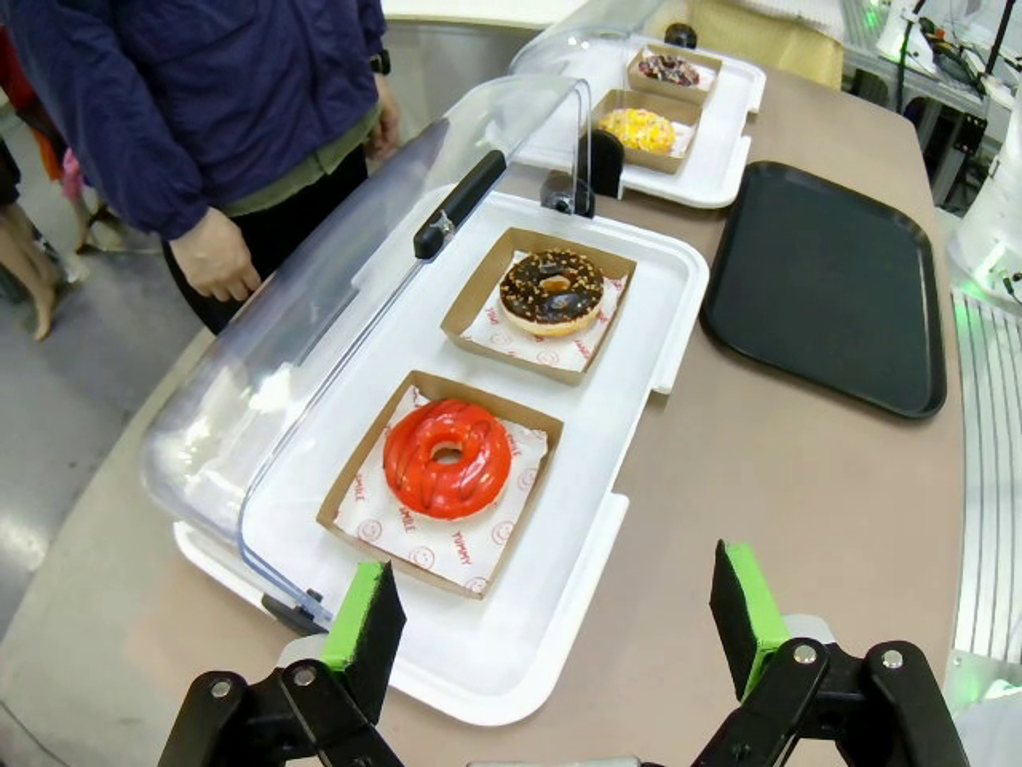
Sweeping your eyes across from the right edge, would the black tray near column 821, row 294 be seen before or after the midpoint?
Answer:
before
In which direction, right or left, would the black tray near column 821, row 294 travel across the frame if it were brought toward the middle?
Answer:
left
